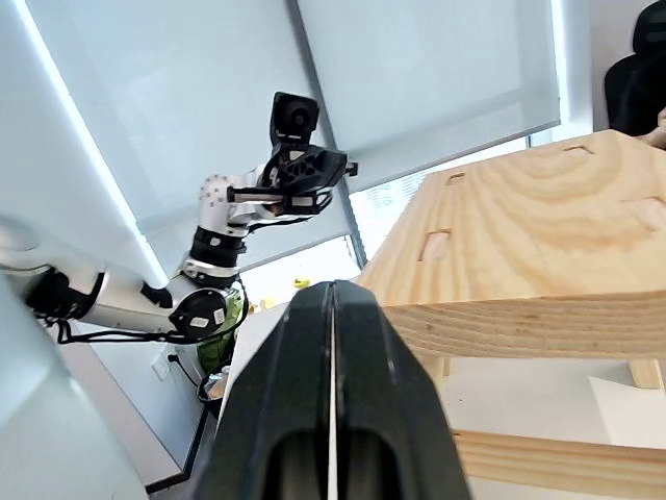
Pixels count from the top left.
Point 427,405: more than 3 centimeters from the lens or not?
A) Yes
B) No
A
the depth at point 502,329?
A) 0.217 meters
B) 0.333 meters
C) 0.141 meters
C
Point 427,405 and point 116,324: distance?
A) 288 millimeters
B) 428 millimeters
B
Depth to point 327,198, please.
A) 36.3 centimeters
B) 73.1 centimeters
A
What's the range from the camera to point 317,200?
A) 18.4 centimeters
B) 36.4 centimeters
B
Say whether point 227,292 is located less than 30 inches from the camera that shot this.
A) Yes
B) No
A
